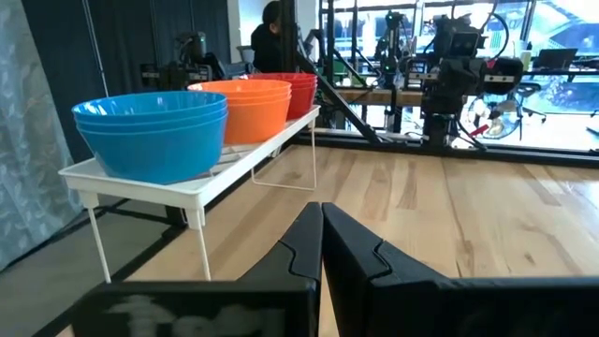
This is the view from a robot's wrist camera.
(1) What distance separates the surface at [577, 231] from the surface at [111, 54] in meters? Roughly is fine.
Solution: Approximately 2.9 m
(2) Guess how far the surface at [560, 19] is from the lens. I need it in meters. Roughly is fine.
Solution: Approximately 3.6 m
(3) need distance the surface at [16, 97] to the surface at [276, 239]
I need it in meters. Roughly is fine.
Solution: Approximately 2.2 m
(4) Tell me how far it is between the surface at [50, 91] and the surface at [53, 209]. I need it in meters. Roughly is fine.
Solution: Approximately 0.8 m
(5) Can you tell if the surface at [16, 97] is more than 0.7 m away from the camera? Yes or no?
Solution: Yes
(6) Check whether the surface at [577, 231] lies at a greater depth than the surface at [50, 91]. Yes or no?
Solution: No
